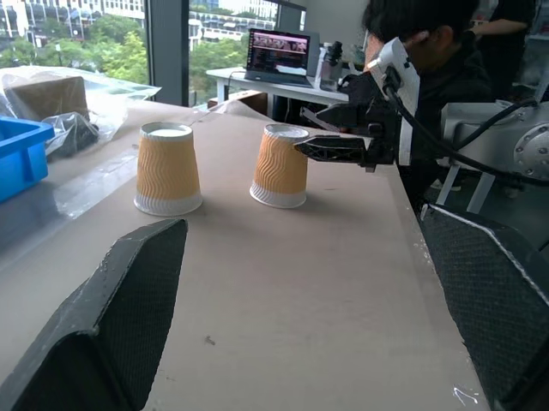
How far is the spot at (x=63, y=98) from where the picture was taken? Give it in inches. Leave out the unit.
20.8
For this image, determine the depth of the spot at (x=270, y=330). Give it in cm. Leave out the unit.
24.4
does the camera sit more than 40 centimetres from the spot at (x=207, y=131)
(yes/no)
Yes
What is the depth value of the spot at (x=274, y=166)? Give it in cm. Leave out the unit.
39.8
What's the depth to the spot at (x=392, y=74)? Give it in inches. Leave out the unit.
11.2
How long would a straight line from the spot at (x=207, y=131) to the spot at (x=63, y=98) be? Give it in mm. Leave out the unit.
233
